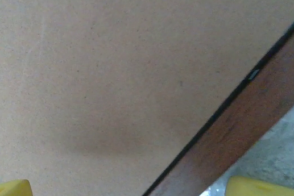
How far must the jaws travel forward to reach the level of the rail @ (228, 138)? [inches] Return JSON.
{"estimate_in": 0.3}
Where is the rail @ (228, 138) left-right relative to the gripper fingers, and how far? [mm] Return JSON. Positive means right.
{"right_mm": 42}
